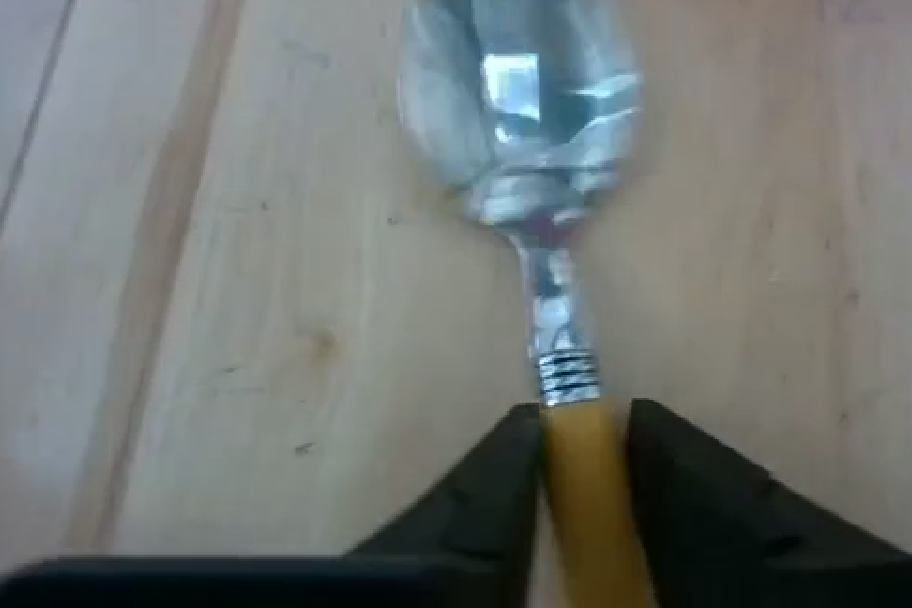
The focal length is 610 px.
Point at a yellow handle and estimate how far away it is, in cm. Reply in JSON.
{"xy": [608, 586], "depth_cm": 8.7}
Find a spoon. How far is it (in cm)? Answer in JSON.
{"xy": [520, 77], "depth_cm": 10.4}
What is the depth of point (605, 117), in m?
0.102
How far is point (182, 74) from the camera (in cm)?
12.3
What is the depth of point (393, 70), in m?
0.118
